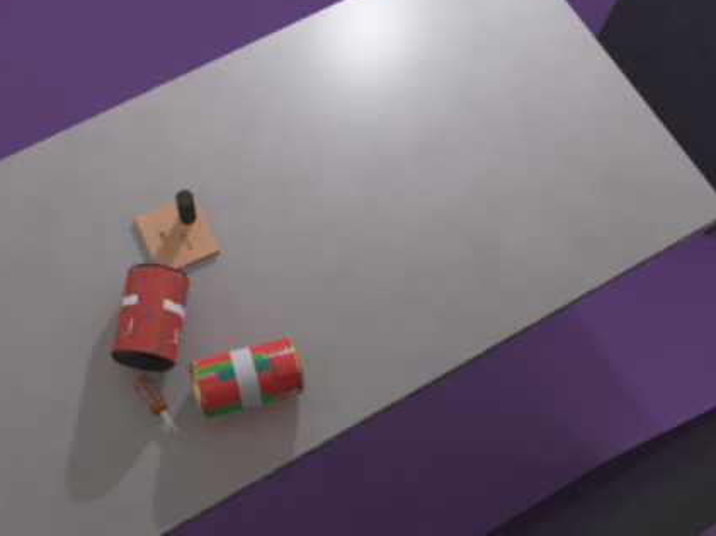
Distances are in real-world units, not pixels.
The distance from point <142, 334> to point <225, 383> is 108 mm.
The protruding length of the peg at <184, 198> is 58 mm.
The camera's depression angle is 69°.
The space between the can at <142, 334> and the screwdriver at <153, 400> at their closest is 9 mm.
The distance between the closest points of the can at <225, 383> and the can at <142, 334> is 16 mm.
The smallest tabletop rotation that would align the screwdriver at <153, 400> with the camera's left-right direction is 50°.
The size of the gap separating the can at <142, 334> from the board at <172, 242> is 7 mm.
